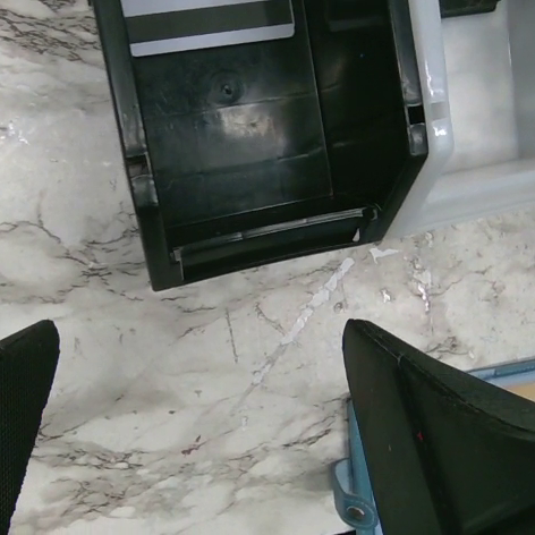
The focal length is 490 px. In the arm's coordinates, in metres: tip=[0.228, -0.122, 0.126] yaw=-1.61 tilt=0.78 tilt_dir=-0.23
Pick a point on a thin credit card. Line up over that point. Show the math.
Thin credit card: at (178, 19)
Where the gripper would land: (174, 290)
Gap right in the picture ≈ 0.007 m
Gap up in the picture ≈ 0.130 m
Picture right, in the arm's axes = (cos(yaw), sin(yaw)) = (cos(-1.61), sin(-1.61)) = (-0.039, -0.999)
Picture up, in the arm's axes = (-sin(yaw), cos(yaw)) = (0.999, -0.039)
Move = gap right × picture right + gap up × picture up = 0.007 × (-0.039, -0.999) + 0.130 × (0.999, -0.039) = (0.130, -0.012) m
Goal = tip + move = (0.228, -0.122) + (0.130, -0.012) = (0.358, -0.134) m
Length of the move = √(0.130² + (-0.012)²) = 0.131 m
Lined up already (within 0.02 m)? 0.131 ≥ 0.02, so no
